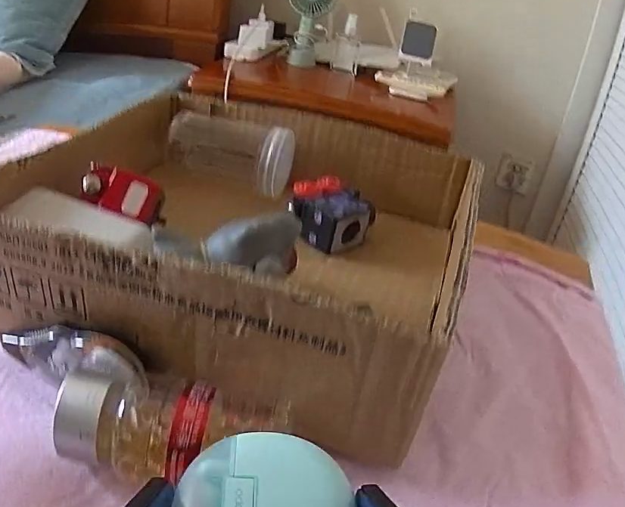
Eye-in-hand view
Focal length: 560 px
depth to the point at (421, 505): 0.223 m.
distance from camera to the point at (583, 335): 0.357 m.
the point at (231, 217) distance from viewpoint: 0.387 m.
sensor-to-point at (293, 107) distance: 0.964 m.
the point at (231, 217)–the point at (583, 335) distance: 0.257 m.
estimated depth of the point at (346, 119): 0.961 m.
